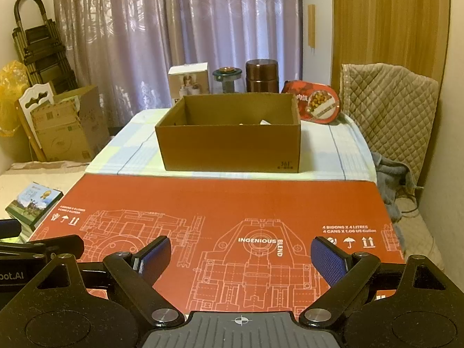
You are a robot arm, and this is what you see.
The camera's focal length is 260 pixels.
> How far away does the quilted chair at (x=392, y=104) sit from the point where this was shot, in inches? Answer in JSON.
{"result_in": 31.8}
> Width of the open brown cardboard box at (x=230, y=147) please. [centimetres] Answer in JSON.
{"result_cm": 32.7}
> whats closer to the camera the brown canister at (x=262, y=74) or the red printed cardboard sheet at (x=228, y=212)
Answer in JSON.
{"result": "red printed cardboard sheet"}
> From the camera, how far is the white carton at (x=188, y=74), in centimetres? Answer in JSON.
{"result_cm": 78.2}
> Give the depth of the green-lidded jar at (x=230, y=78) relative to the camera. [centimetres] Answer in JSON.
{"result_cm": 80.2}
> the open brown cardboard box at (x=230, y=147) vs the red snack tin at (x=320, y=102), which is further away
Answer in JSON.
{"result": "red snack tin"}
